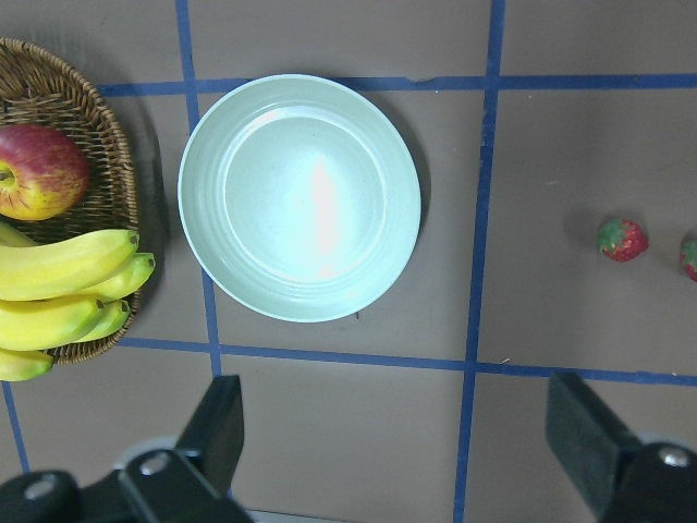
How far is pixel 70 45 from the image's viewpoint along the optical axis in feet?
1.376

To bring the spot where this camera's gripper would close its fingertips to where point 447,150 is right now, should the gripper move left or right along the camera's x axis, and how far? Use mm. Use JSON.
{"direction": "right", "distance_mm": 58}

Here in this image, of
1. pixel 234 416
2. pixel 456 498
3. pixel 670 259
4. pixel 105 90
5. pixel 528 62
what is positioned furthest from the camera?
pixel 456 498

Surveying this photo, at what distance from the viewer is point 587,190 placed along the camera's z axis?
15.38 inches

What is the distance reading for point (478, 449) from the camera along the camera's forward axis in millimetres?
474

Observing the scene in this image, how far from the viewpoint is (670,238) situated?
1.286 feet

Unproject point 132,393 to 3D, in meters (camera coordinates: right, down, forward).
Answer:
(-0.229, 0.136, 0.517)

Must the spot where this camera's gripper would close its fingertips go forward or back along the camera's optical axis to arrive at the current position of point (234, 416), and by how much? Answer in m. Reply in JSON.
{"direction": "back", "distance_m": 0.025}

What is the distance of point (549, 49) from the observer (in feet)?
1.202

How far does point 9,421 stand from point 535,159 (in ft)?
1.964

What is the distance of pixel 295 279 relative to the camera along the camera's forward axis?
1.447 ft

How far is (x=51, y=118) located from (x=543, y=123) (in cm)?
40.5

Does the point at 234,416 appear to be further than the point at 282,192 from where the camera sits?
No

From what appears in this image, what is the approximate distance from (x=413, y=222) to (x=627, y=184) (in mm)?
164

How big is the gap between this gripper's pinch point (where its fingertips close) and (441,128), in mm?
279

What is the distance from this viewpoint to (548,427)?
144 mm

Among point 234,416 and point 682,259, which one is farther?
point 682,259

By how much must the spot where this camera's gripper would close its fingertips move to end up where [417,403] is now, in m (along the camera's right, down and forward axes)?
(0.044, 0.094, 0.310)

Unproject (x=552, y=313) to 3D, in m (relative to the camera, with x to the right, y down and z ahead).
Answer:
(0.162, 0.045, 0.424)

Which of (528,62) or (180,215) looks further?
(180,215)

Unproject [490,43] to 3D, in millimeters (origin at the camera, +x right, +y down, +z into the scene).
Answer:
(97, -158, 371)

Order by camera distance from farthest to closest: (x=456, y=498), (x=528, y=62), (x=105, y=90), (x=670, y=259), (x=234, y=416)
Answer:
(x=456, y=498), (x=105, y=90), (x=670, y=259), (x=528, y=62), (x=234, y=416)

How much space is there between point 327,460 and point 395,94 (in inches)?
13.78

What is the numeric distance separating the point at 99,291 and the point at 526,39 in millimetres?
370

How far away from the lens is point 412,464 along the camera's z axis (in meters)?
0.491

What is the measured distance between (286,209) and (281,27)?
141 millimetres

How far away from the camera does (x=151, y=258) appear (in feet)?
1.330
